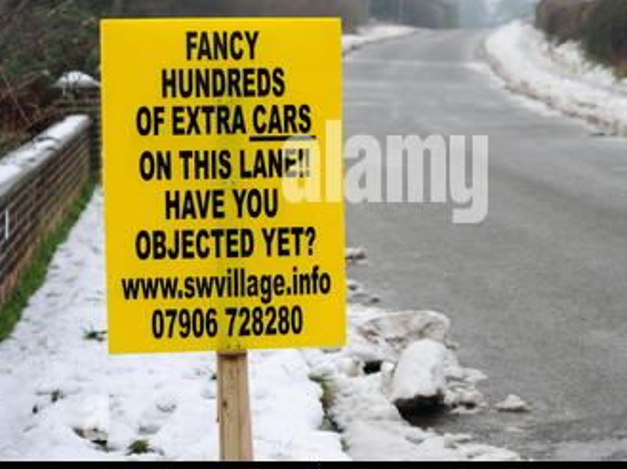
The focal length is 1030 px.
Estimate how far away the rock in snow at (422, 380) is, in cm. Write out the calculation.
Opposite edges: (416, 340), (416, 412)
True size ≈ 33.9 cm
Size in pixels = 412 − 340 = 72 px
Depth = focal length × true size ÷ size in pixels = 1030 × 33.9 ÷ 72 = 485.0 cm
